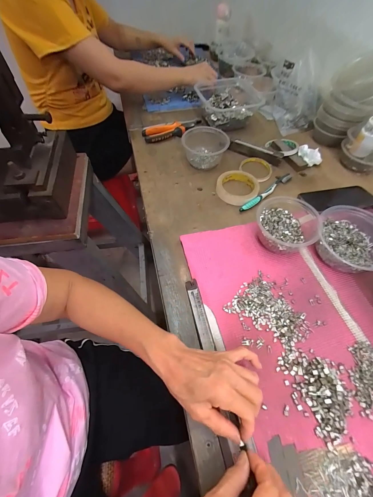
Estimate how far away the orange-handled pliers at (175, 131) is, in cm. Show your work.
Edge pixels: (142, 136), (202, 122)
Real size across the view ≈ 17.7 cm
Apparent size = √((202 - 142)² + (136 - 122)²) = 62 px
Focal length ≈ 230 px
Depth = focal length × real size / apparent size = 230 × 17.7 / 62 = 65.7 cm
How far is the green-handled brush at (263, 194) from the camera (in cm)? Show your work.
Edge pixels: (240, 211), (290, 174)
Real size across the view ≈ 14.9 cm
Apparent size = √((290 - 240)² + (211 - 174)²) = 62 px
Depth = focal length × real size / apparent size = 230 × 14.9 / 62 = 55.3 cm
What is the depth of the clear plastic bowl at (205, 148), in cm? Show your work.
Edge pixels: (181, 141), (230, 141)
Real size across the view ≈ 12.6 cm
Apparent size = 230 - 181 = 49 px
Depth = focal length × real size / apparent size = 230 × 12.6 / 49 = 59.1 cm
